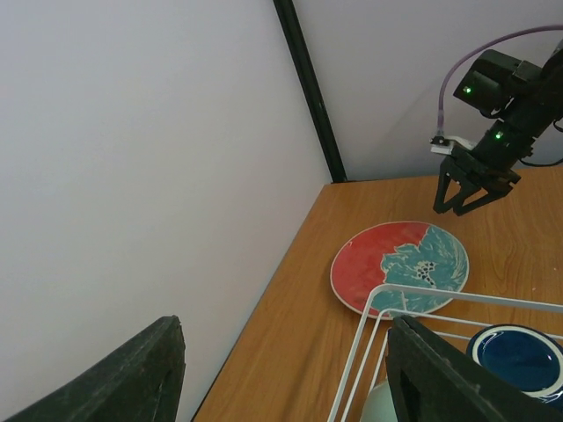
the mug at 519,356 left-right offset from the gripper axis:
217 mm right
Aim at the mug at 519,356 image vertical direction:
Down
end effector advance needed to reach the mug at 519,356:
158 mm
